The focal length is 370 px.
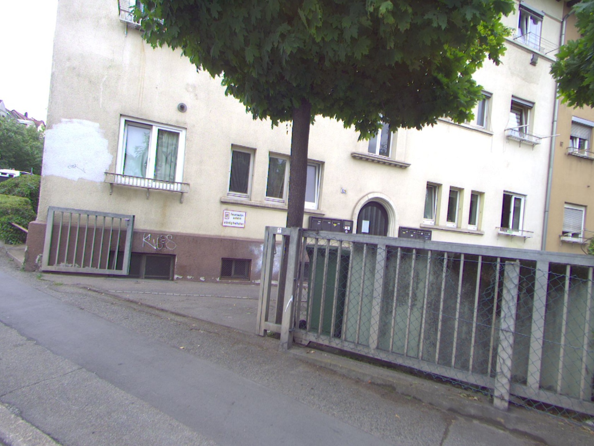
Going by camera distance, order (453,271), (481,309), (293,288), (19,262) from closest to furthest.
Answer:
(481,309), (453,271), (19,262), (293,288)

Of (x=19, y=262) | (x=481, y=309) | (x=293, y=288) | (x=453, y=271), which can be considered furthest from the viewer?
(x=293, y=288)

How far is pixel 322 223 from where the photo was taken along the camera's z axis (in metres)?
8.72

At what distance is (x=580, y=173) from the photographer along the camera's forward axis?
41.0ft

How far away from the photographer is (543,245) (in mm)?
11858

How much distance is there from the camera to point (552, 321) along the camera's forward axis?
9.07ft

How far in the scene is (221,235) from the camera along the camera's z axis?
8.02 m

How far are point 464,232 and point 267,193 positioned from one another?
6.08m

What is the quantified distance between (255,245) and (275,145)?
2.22m

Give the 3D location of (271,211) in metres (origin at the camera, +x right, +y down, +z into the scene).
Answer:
(-0.57, -0.25, 8.42)

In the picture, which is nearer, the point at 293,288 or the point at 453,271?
the point at 453,271

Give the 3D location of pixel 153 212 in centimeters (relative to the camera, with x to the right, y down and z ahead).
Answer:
(-285, -20, 751)

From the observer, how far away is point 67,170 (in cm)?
697

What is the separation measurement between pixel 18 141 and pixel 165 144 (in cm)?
6497

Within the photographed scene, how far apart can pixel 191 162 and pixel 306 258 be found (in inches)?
190

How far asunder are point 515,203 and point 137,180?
11035 millimetres

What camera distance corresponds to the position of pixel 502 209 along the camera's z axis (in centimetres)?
1118

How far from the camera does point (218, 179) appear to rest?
7.99m

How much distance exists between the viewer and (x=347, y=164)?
912 cm

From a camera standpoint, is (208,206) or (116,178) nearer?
(116,178)

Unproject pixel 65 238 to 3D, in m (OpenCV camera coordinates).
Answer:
(-4.15, 0.27, 6.85)

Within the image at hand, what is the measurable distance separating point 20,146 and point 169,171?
65505mm

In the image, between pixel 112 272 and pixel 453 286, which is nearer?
pixel 453 286
